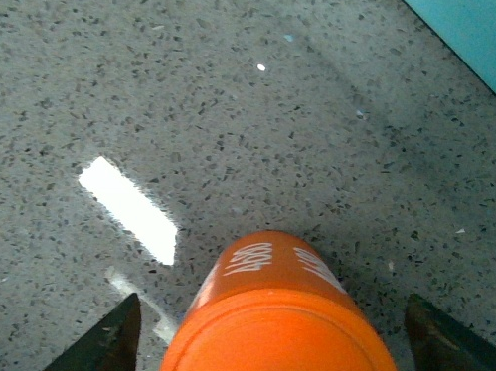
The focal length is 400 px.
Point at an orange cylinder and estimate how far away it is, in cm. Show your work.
Pixel: (277, 369)
Edge pixels: (173, 339), (381, 339)
Size in the image = 381 - 173 = 208 px
True size ≈ 3.7 cm
Distance = focal length * true size / size in the image = 400 * 3.7 / 208 = 7.1 cm
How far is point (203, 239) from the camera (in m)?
0.15
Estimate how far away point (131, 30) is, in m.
0.14
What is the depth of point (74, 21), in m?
0.14
